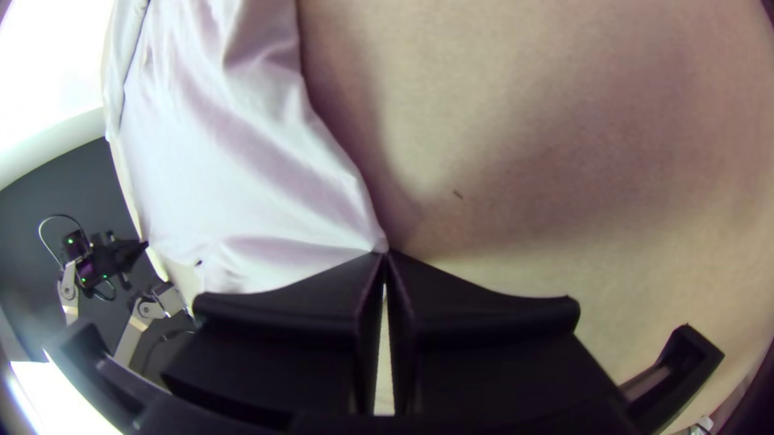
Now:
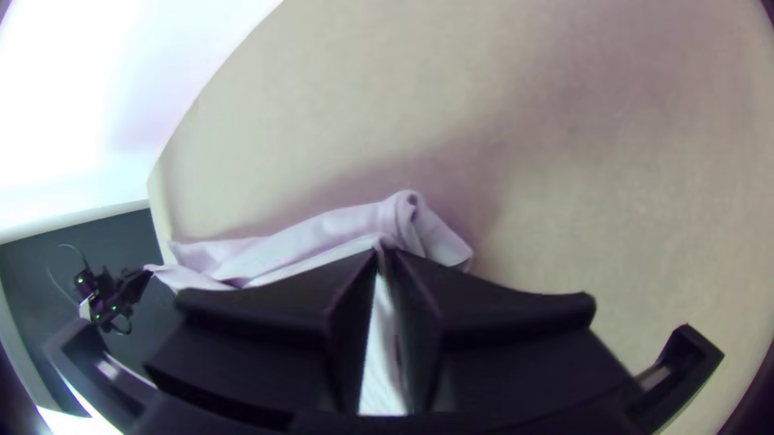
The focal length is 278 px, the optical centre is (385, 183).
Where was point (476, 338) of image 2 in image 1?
on the gripper
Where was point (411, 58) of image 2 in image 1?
out of view
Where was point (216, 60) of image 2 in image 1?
out of view
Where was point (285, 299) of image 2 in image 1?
on the gripper
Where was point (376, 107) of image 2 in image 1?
out of view
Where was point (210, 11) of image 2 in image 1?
out of view
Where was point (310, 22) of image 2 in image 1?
out of view
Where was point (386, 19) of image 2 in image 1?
out of view
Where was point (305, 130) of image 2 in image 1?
out of view
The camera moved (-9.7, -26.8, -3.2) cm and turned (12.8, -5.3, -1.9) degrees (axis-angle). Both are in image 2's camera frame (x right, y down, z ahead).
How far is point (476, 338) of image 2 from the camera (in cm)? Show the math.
Match in image 1: it moves with the camera, so can't triangulate
Estimated depth ≈ 3.8 cm
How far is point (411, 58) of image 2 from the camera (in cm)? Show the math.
Match in image 1: out of view, so can't triangulate
Estimated depth ≈ 12.6 cm
